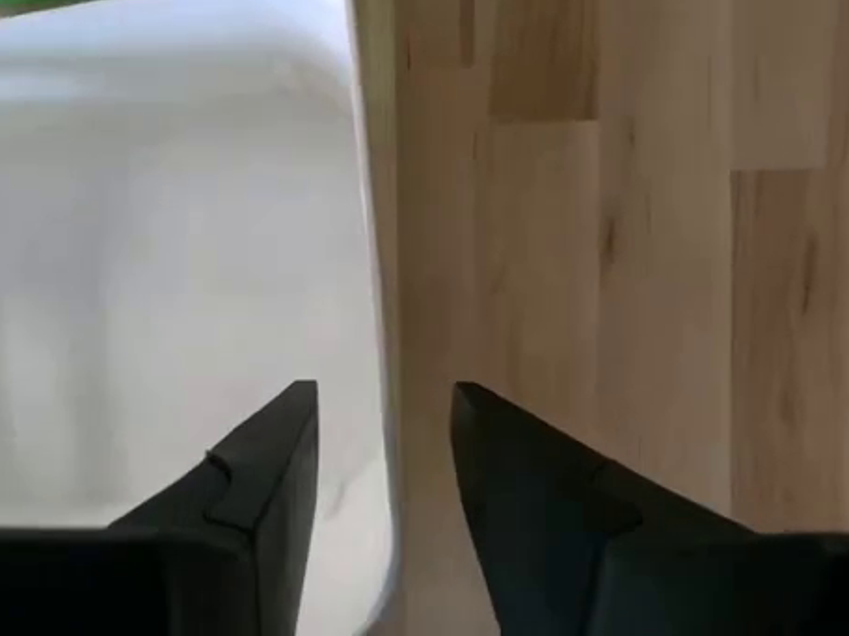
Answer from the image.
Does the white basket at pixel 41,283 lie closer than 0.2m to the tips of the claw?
Yep
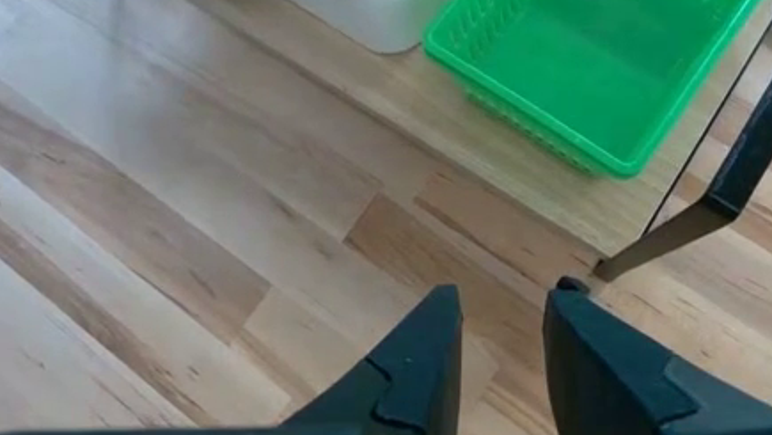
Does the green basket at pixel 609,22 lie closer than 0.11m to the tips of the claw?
Nope
